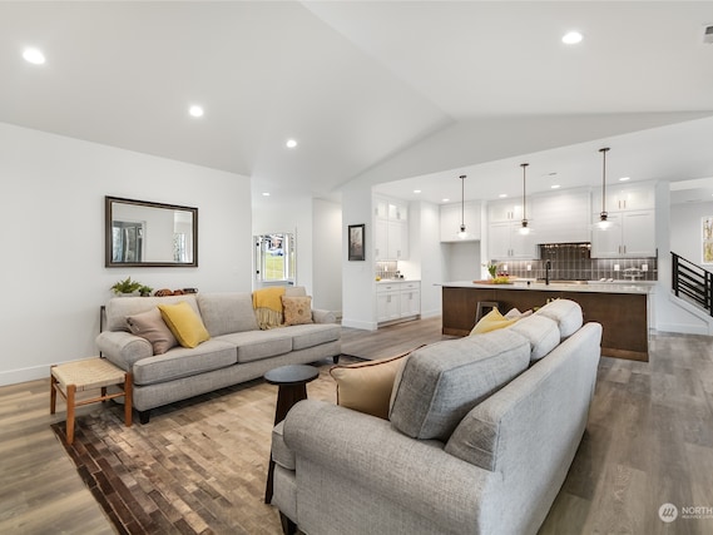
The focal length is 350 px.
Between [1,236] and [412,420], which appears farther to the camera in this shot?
[1,236]

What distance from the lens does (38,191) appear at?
12.0 ft

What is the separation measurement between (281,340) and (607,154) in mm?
4743

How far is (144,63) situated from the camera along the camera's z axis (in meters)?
3.19

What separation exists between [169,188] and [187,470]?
3.83 meters

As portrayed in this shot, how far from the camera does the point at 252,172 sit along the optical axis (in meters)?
5.56

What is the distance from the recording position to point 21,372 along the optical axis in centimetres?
354

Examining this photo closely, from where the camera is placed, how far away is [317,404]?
1.44m

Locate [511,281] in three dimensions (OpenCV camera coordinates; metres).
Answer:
(2.66, 0.24, 6.06)

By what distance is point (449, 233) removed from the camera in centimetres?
805

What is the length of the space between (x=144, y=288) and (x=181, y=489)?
302 cm

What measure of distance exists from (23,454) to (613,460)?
3.67 metres

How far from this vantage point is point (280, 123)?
4.43 m

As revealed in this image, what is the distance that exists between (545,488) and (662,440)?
1552 millimetres

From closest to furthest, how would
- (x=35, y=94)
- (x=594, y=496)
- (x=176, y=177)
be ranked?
(x=594, y=496) < (x=35, y=94) < (x=176, y=177)

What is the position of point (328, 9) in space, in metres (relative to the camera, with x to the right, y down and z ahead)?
(-0.23, -2.15, 2.93)

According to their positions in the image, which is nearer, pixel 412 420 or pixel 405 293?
pixel 412 420

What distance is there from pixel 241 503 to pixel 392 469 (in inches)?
43.6

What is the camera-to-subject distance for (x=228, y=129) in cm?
436

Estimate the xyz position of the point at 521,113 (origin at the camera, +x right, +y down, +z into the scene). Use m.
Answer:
(2.03, -1.89, 4.35)

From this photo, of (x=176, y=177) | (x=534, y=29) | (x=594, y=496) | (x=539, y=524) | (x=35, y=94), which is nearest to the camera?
(x=539, y=524)

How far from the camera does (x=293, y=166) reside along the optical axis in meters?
5.58

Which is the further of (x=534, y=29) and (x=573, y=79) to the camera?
(x=573, y=79)
